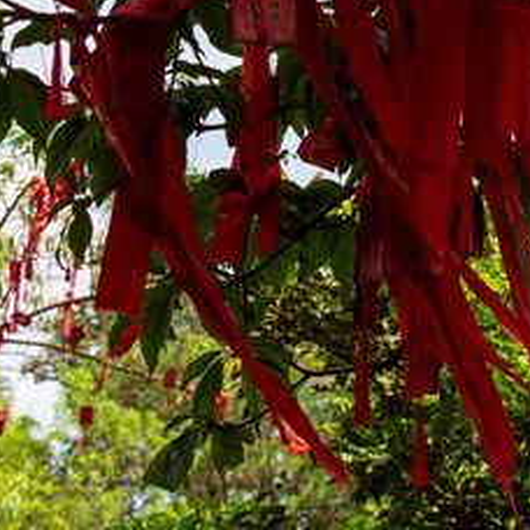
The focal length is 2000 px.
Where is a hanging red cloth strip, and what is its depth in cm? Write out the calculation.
Pixel: (161, 177)
Edges: (119, 10), (338, 480)
Span in the image = sqrt((338 - 119)^2 + (480 - 10)^2) = 519 px
Real span: about 40.6 cm
Distance = focal length * real span / span in the image = 2000 * 40.6 / 519 = 156.5 cm
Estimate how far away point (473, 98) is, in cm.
162.4
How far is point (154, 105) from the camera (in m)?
1.571
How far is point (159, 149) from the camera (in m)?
1.573
